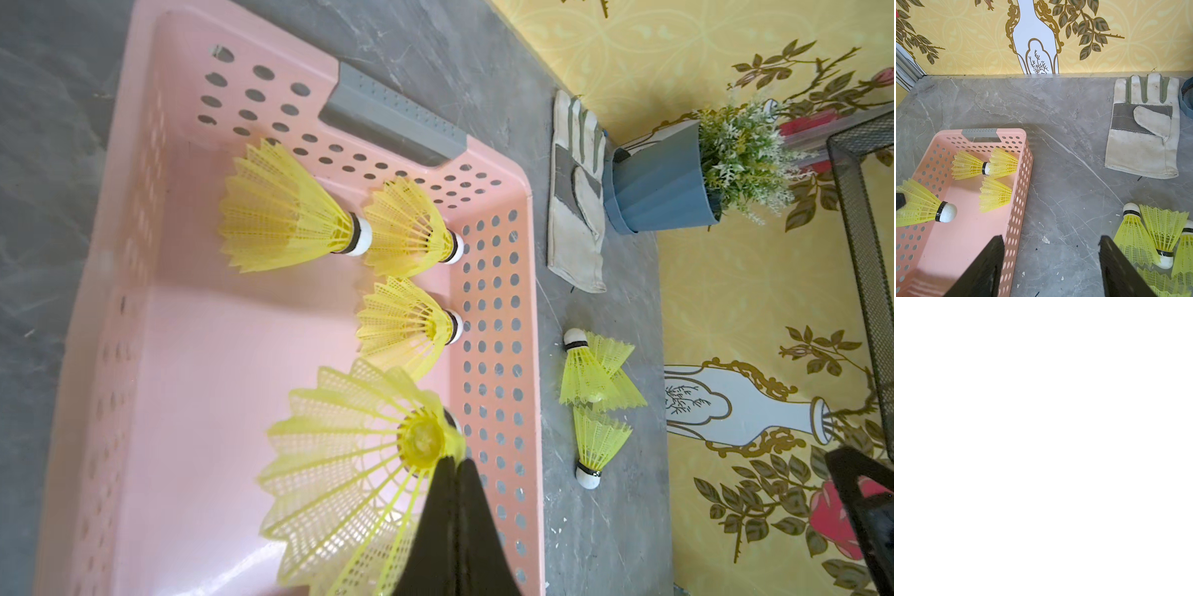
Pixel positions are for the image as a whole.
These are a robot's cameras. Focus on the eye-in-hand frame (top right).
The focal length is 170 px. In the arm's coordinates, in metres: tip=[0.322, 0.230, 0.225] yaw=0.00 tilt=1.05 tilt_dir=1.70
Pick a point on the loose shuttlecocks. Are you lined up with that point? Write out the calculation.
Loose shuttlecocks: at (1163, 229)
Going straight down, the gripper lands at: (1075, 258)
Gap right in the picture ~ 0.130 m
Gap up in the picture ~ 0.034 m
Picture right, in the arm's axes = (cos(yaw), sin(yaw)) = (cos(0.00), sin(0.00)) = (1.000, 0.000)
Picture up, in the arm's axes = (-sin(yaw), cos(yaw)) = (0.000, 1.000)
Move = gap right * picture right + gap up * picture up = 0.130 * (1.000, 0.000) + 0.034 * (0.000, 1.000) = (0.130, 0.034) m
Goal = tip + move = (0.322, 0.230) + (0.130, 0.034) = (0.452, 0.264) m
Length of the move = sqrt(0.130**2 + 0.034**2) = 0.134 m
Lined up (within 0.02 m)? 0.134 >= 0.02, so no
